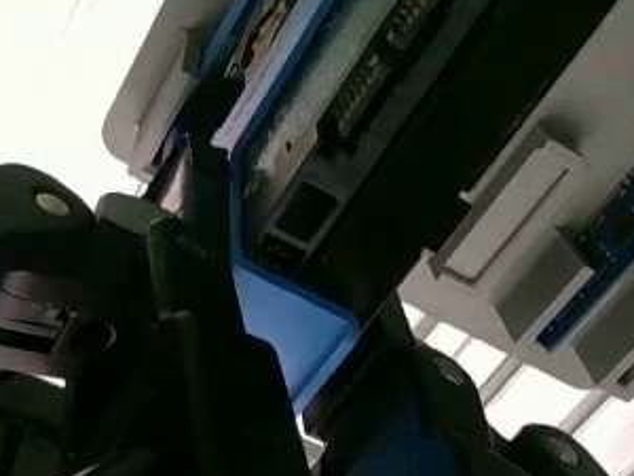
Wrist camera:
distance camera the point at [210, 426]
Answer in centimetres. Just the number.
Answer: 7.9
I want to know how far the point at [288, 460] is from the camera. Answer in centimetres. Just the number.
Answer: 8.1
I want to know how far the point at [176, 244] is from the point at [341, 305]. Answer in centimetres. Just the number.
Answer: 2.6
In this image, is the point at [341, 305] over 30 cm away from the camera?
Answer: no
